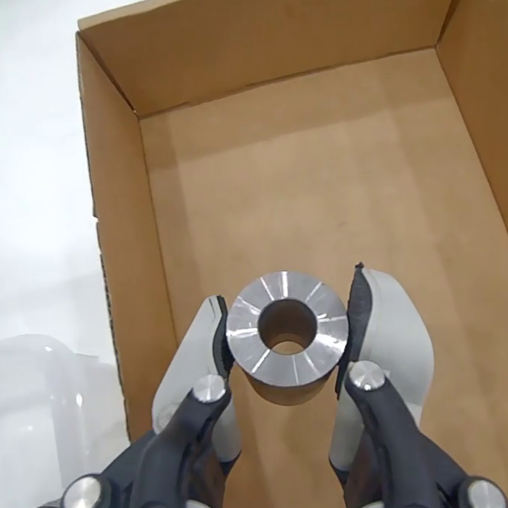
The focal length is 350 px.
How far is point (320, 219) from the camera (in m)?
0.205
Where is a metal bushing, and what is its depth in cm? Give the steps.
Location: (245, 337)
Opposite edges: (250, 283), (326, 378)
Apparent size = √((326 − 250)² + (378 − 283)²) = 122 px
Actual size ≈ 3.9 cm
Depth = focal length × actual size ÷ apparent size = 350 × 3.9 ÷ 122 = 11.2 cm
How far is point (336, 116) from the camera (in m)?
0.216
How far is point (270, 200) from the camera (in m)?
0.209
